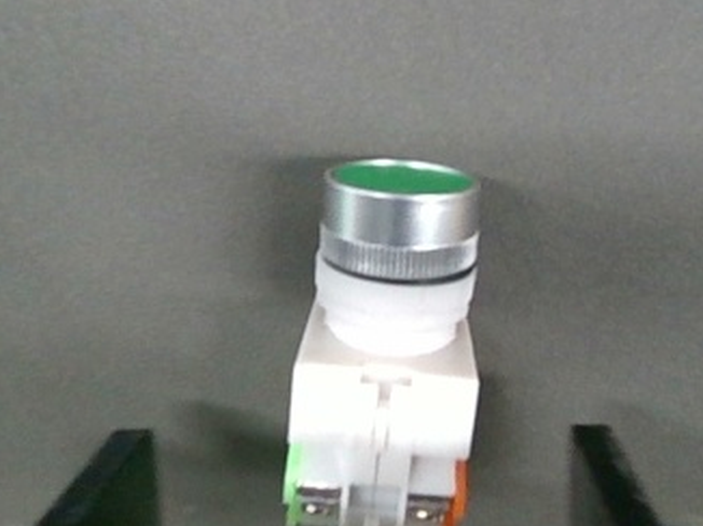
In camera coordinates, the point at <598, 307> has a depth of 0.167 m.
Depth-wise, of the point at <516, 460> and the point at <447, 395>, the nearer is the point at <447, 395>.
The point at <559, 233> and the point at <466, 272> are 0.028 m apart.
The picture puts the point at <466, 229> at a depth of 0.143 m.
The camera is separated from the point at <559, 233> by 0.163 m.
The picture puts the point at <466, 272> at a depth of 0.147 m.
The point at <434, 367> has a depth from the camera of 0.142 m.
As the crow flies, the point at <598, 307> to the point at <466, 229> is 0.041 m.
